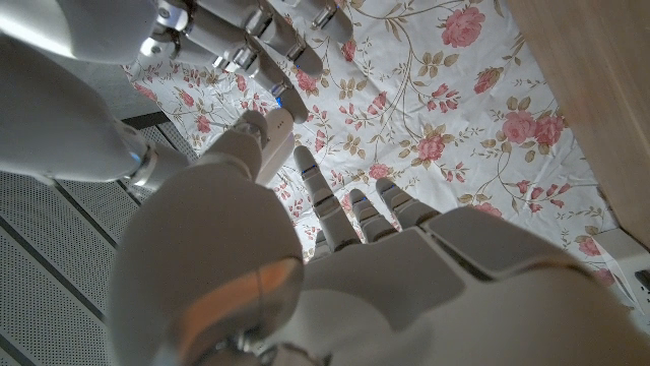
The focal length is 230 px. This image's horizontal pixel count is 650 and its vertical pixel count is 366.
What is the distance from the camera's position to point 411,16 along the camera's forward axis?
0.443m

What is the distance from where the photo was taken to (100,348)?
3.115ft

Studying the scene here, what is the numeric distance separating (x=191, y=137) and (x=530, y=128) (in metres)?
0.939

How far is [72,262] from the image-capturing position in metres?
0.987

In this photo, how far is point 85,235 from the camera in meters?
1.050

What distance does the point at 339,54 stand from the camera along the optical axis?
0.520 metres

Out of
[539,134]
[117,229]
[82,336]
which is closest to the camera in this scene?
[539,134]

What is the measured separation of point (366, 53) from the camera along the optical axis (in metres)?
0.499

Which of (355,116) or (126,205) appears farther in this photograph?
(126,205)

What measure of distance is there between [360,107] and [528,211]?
43.1cm

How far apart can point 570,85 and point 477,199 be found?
24.5 centimetres

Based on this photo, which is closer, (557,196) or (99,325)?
(557,196)

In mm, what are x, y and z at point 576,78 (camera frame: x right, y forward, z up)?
(366, 323, 144)

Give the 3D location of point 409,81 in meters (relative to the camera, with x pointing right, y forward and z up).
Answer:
(0.193, 0.487, 0.211)

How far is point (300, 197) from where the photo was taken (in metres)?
0.727

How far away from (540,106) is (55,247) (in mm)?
1684

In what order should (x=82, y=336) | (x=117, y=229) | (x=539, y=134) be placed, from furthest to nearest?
(x=117, y=229)
(x=82, y=336)
(x=539, y=134)

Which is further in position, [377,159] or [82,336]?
[82,336]

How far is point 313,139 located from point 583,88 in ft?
1.643

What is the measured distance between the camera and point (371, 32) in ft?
1.574

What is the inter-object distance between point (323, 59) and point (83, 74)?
3.582 ft

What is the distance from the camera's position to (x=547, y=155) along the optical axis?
446 millimetres

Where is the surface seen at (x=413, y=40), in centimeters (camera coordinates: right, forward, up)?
(18.9, 45.6, 27.5)
